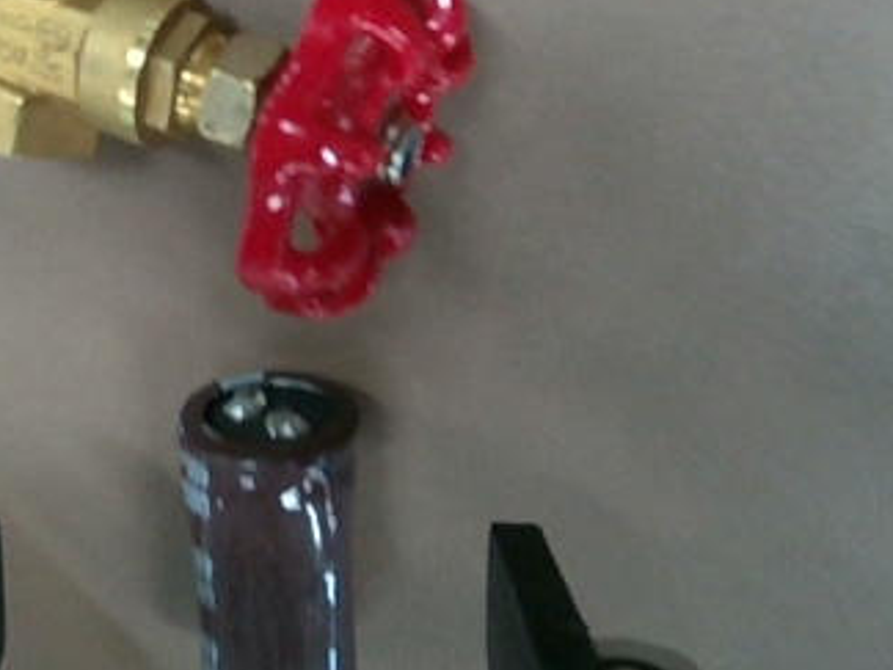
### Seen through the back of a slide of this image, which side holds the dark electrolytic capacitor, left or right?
right

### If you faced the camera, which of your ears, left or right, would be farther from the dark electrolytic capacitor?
left

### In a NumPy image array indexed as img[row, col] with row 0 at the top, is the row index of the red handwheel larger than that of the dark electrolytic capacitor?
no

